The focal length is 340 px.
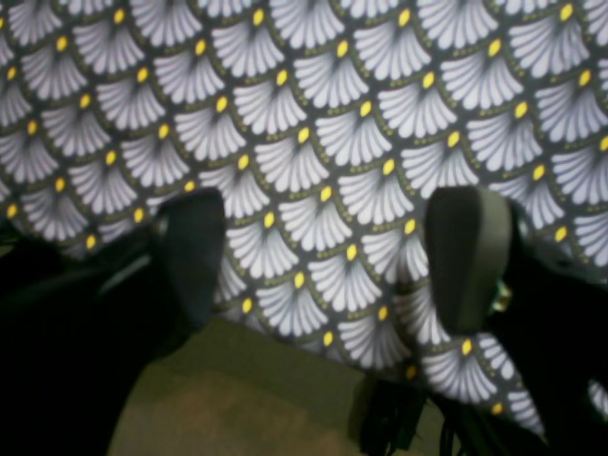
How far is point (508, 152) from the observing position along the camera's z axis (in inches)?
5.38

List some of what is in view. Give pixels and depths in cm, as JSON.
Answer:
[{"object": "scallop-patterned tablecloth", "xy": [361, 114], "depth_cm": 14.7}]

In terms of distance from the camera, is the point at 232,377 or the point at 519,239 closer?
the point at 519,239

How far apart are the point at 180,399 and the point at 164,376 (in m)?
0.089

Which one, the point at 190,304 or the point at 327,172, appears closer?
the point at 190,304

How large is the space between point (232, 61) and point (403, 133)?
0.268 feet

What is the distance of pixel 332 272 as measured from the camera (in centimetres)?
15.2

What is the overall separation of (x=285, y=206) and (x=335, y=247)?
0.094 feet

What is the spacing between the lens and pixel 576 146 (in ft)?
0.436

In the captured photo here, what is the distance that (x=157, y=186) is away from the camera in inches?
6.37

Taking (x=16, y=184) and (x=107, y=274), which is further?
(x=16, y=184)

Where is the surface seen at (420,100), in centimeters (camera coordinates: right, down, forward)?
(5.0, -5.4, 14.3)

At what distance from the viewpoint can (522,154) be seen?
0.446 ft

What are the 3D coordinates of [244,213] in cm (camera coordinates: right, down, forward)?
(-2.6, -0.6, 15.6)

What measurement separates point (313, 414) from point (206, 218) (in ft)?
3.600

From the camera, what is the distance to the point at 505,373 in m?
0.142

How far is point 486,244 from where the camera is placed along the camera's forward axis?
0.070 metres

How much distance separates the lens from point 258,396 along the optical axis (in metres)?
1.068
